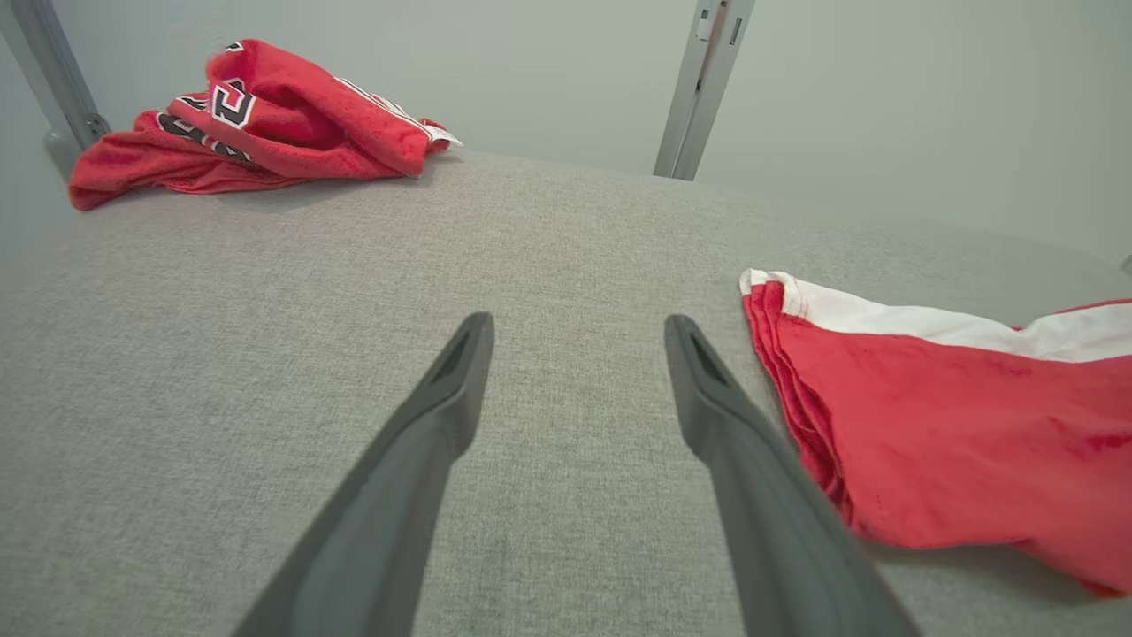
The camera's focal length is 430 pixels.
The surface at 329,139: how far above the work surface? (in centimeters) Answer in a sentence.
It's 2.9 centimetres up.
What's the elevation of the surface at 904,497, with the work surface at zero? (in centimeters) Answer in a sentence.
Its height is 2.0 centimetres.
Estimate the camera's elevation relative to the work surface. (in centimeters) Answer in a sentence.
It's 17.3 centimetres up.
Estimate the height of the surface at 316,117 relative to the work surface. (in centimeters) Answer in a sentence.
Its height is 4.5 centimetres.
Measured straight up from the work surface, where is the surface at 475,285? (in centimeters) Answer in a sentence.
Its height is 0.0 centimetres.
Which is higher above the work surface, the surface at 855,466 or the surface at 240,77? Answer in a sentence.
It's the surface at 240,77.
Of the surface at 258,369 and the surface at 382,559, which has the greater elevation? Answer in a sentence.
It's the surface at 382,559.
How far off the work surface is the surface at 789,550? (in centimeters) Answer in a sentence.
It's 11.4 centimetres up.
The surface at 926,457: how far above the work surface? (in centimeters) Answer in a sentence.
Its height is 2.1 centimetres.
